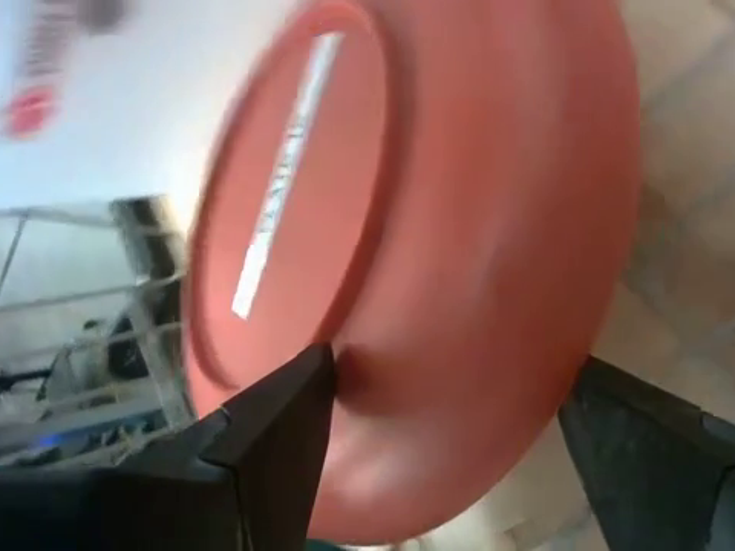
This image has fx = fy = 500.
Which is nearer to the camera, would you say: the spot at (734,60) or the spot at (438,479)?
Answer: the spot at (438,479)
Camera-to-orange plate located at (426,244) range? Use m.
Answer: 0.095 m
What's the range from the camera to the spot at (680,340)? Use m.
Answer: 0.136 m
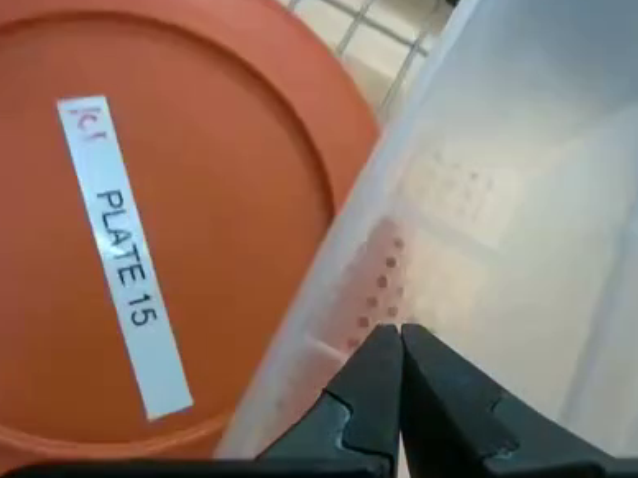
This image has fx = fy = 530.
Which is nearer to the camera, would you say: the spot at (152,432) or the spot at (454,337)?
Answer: the spot at (152,432)
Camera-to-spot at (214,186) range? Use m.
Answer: 0.157 m
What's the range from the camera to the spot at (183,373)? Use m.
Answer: 0.146 m
